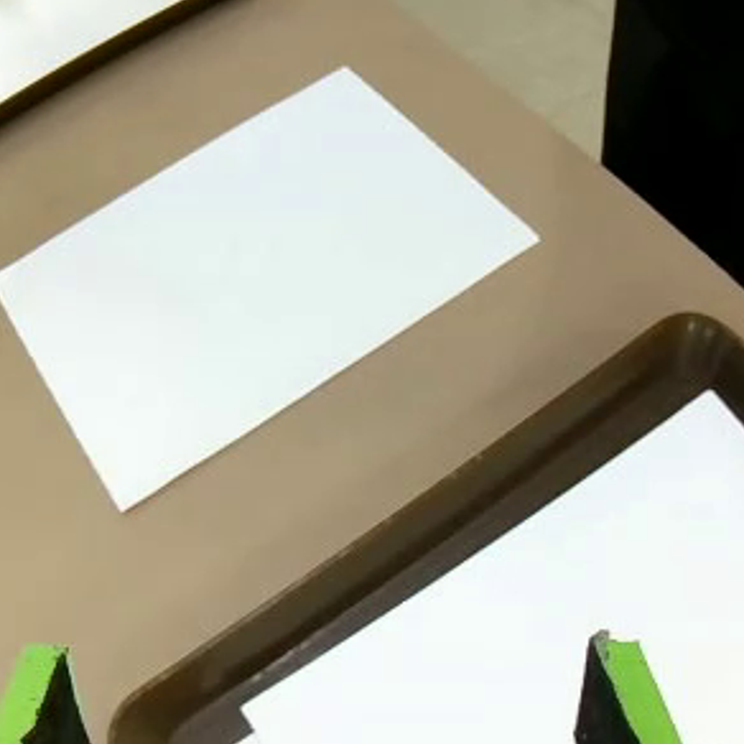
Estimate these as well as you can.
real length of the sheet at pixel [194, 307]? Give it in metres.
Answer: 0.295 m
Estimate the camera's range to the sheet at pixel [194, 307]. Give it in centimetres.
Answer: 55.8 cm
